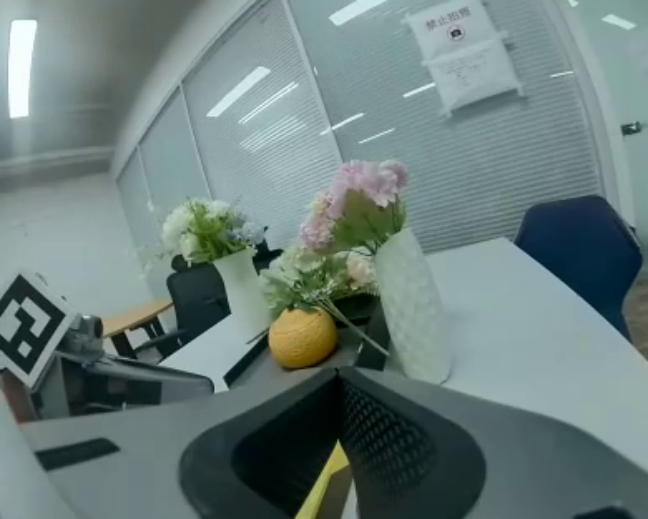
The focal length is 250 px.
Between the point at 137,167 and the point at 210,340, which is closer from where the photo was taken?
the point at 210,340

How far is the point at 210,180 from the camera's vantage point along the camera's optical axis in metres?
1.76

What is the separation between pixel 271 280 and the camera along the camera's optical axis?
17.94 inches

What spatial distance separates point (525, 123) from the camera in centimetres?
71.2

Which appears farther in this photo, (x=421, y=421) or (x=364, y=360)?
(x=364, y=360)

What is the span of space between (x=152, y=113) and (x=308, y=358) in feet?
9.33

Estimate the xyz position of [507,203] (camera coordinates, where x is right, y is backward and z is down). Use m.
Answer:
(0.731, -0.841, -0.216)

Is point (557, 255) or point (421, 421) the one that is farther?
point (557, 255)

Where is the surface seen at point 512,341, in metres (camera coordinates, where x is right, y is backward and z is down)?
(0.269, -0.300, 0.123)

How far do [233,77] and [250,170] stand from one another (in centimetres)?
64.6

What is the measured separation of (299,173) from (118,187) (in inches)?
133.12

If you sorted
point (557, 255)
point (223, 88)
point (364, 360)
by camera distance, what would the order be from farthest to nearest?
1. point (223, 88)
2. point (557, 255)
3. point (364, 360)

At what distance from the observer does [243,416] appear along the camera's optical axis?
2.71 inches

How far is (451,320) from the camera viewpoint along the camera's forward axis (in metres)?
0.42

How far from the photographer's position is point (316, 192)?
4.240ft

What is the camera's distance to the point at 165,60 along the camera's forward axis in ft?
5.62

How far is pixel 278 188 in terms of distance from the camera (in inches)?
56.16

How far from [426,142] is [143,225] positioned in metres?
3.22

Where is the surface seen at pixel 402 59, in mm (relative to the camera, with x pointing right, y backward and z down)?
(330, -861, -860)

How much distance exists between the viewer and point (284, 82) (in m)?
1.19

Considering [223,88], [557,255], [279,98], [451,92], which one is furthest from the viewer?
[223,88]

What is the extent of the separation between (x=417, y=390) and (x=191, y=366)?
0.66 m

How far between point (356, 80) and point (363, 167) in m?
1.02
